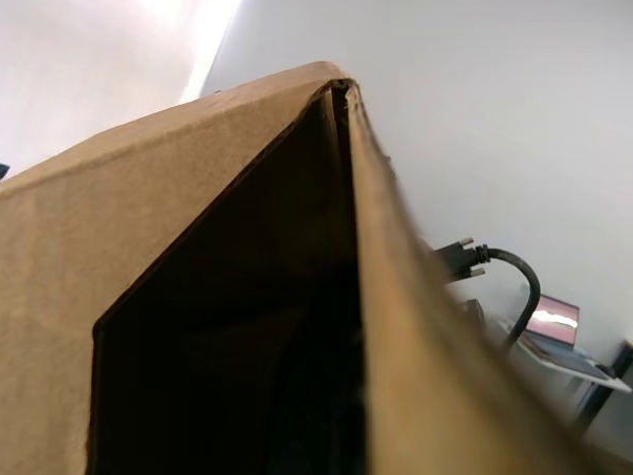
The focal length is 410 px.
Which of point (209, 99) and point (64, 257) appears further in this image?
point (209, 99)

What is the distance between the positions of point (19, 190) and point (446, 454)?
0.070m

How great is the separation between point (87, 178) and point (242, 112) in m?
0.026

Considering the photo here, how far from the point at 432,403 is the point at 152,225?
45mm

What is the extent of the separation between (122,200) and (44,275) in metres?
0.016

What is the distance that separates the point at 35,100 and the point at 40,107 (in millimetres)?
22

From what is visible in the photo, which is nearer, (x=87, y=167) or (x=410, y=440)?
(x=410, y=440)

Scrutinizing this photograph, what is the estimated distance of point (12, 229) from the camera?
63 mm

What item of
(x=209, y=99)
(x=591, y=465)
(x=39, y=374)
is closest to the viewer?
(x=591, y=465)

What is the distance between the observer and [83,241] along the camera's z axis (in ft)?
0.202

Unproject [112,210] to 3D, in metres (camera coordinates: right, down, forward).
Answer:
(-0.031, -0.004, 0.062)

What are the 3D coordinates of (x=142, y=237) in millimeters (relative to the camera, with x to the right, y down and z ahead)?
(-26, 0, 60)

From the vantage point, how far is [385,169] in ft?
0.218

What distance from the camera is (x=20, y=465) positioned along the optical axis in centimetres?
5.5

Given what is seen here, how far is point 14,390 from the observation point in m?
0.057

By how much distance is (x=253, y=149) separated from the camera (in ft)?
0.196

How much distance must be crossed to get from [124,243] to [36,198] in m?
0.017

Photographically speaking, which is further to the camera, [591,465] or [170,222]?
[170,222]

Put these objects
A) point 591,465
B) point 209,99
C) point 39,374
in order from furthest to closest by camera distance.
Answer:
point 209,99 → point 39,374 → point 591,465

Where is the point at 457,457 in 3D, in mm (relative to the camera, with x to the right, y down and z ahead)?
(12, 19, 34)

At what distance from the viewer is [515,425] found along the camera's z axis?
3.5 cm

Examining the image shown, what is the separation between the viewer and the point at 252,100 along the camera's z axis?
2.45 inches

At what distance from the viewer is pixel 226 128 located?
61 millimetres
